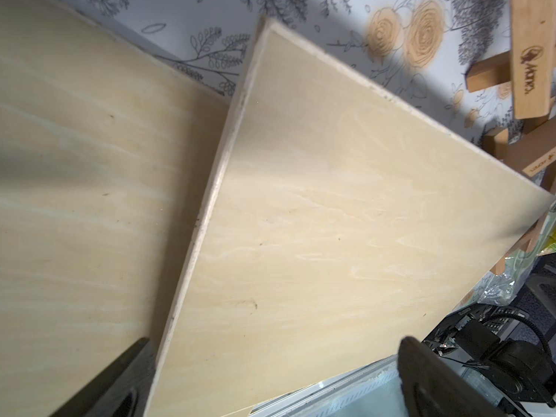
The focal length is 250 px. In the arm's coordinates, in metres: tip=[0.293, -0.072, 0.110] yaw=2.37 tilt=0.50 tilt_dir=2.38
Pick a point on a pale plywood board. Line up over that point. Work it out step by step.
Pale plywood board: at (358, 222)
Spot straight below the gripper: (228, 263)
Gap right in the picture ≈ 0.089 m
Gap up in the picture ≈ 0.002 m
Picture right, in the arm's axes = (cos(yaw), sin(yaw)) = (cos(2.37), sin(2.37)) = (-0.717, 0.697)
Picture up, in the arm's axes = (-sin(yaw), cos(yaw)) = (-0.697, -0.717)
Move = gap right * picture right + gap up * picture up = 0.089 * (-0.717, 0.697) + 0.002 * (-0.697, -0.717) = (-0.065, 0.061) m
Goal = tip + move = (0.293, -0.072) + (-0.065, 0.061) = (0.228, -0.011) m
Length of the move = sqrt((-0.065)^2 + 0.061^2) = 0.089 m
Lined up already (within 0.02 m)? 0.089 >= 0.02, so no
